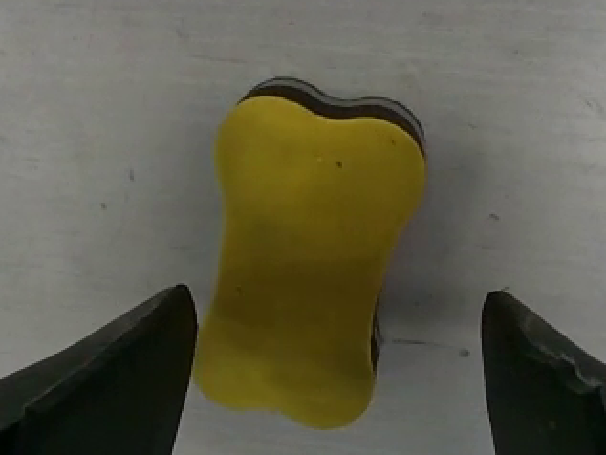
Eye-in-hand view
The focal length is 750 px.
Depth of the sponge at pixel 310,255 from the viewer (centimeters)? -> It's 14.8 centimeters away.
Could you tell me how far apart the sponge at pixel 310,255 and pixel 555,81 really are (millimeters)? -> Around 59 millimeters, point to point.
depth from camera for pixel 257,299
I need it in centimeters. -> Roughly 15.4 centimeters from the viewpoint.
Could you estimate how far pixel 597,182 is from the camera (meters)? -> Around 0.151 meters.
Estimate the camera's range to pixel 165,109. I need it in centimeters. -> 16.0 centimeters.
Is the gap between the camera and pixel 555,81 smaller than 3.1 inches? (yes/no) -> No.
